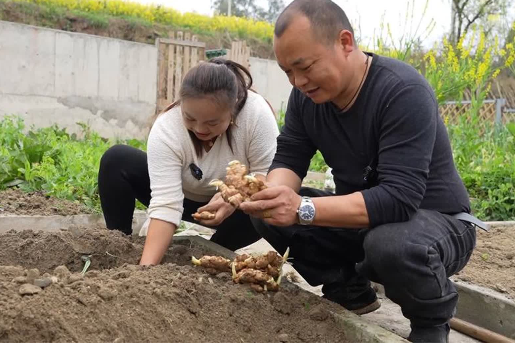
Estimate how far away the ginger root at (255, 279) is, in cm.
223.4
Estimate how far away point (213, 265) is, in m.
2.389
